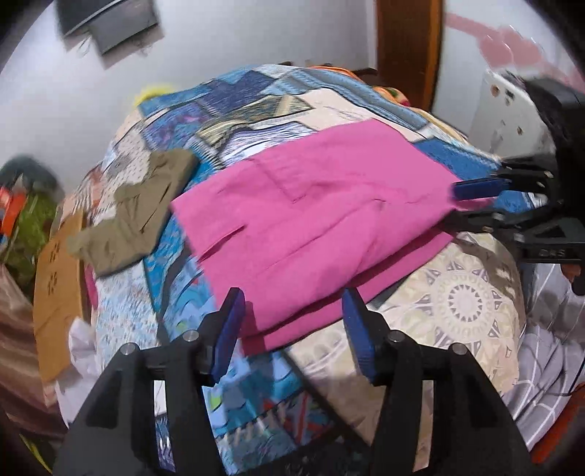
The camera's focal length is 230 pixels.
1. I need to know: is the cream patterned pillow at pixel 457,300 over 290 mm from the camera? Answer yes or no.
No.
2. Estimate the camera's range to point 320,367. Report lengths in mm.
121
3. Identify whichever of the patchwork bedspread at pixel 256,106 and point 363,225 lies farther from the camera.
patchwork bedspread at pixel 256,106
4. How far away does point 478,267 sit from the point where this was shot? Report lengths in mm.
134
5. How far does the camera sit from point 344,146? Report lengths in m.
0.262
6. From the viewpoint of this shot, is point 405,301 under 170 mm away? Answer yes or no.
Yes.
